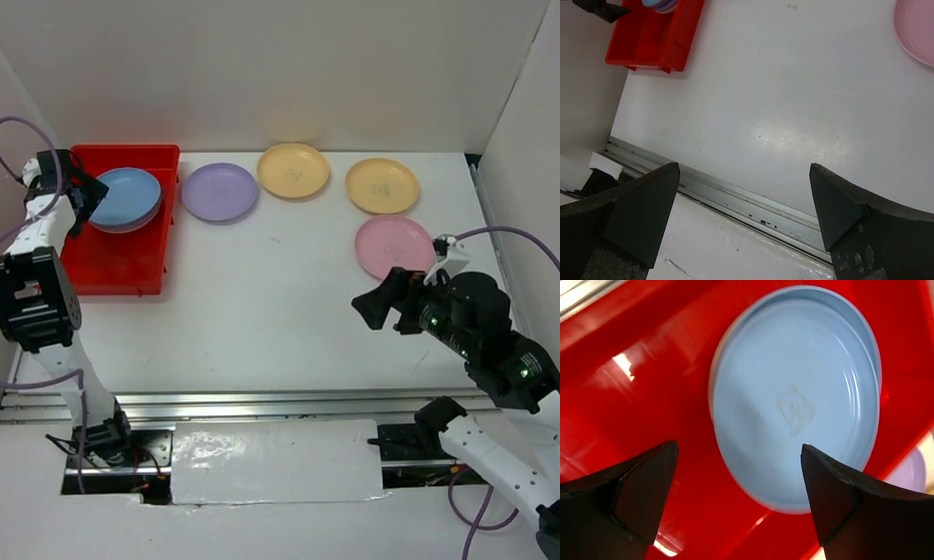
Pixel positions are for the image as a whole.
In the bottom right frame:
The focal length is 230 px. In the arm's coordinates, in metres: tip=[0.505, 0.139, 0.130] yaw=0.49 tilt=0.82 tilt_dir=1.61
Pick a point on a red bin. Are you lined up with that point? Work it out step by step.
Red bin: pixel (648, 396)
Going straight down, the gripper lands at: (700, 422)
Offset right in the picture ≈ -0.048 m
Offset up in the picture ≈ 0.028 m
Picture right, in the arm's axes = (cos(yaw), sin(yaw)) = (cos(0.49), sin(0.49)) = (0.882, 0.471)
Picture up, in the arm's axes = (-sin(yaw), cos(yaw)) = (-0.471, 0.882)
Move = offset right × picture right + offset up × picture up = -0.048 × (0.882, 0.471) + 0.028 × (-0.471, 0.882) = (-0.056, 0.002) m
New position = tip + move = (0.505, 0.139) + (-0.056, 0.002) = (0.449, 0.141) m
Distance to move = √((-0.056)² + 0.002²) = 0.056 m
Lined up (within 0.02 m)? 0.056 ≥ 0.02, so no
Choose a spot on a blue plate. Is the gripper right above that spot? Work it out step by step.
Blue plate: pixel (794, 396)
Going straight down, the gripper lands at: (700, 422)
Offset right in the picture ≈ 0.093 m
Offset up in the picture ≈ 0.028 m
Picture right, in the arm's axes = (cos(yaw), sin(yaw)) = (cos(0.49), sin(0.49)) = (0.882, 0.471)
Picture up, in the arm's axes = (-sin(yaw), cos(yaw)) = (-0.471, 0.882)
Move = offset right × picture right + offset up × picture up = 0.093 × (0.882, 0.471) + 0.028 × (-0.471, 0.882) = (0.069, 0.068) m
New position = tip + move = (0.505, 0.139) + (0.069, 0.068) = (0.574, 0.207) m
Distance to move = √(0.069² + 0.068²) = 0.097 m
Lined up (within 0.02 m)? 0.097 ≥ 0.02, so no
